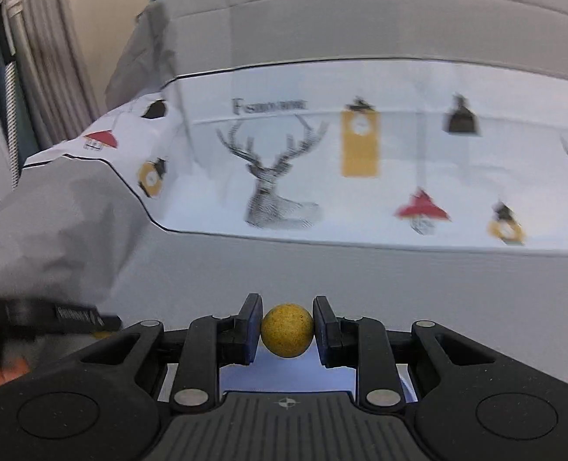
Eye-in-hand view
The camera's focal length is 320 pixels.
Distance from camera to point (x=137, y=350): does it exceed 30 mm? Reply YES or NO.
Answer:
YES
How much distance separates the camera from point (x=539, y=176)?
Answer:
39.9 cm
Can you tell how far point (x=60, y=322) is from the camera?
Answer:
18.8 cm
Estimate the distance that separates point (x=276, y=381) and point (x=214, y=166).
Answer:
41.0 cm
